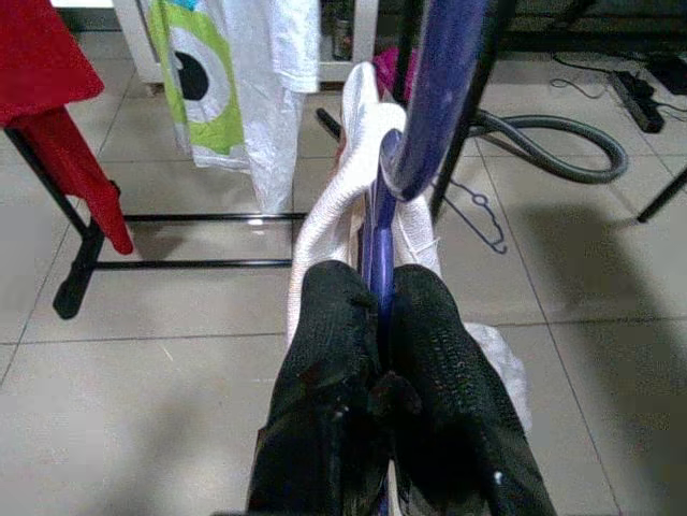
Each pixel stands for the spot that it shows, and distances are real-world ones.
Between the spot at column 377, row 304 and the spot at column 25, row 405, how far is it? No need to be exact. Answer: roughly 948 mm
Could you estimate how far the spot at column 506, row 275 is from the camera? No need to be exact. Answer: roughly 976 mm
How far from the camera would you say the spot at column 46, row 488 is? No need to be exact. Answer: roughly 716 mm
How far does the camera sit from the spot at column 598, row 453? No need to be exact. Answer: roughly 789 mm
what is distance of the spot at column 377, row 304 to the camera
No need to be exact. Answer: roughly 80 mm
